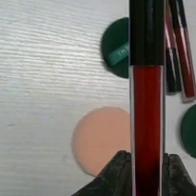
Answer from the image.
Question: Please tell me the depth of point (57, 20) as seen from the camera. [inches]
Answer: 12.7

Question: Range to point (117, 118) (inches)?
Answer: 12.5

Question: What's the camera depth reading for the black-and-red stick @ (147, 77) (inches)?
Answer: 4.9

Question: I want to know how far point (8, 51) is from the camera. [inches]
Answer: 12.4

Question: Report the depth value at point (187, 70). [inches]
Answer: 12.9

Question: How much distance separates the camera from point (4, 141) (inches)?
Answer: 12.1

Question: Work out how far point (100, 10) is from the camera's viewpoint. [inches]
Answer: 12.9

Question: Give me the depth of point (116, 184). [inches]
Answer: 4.2

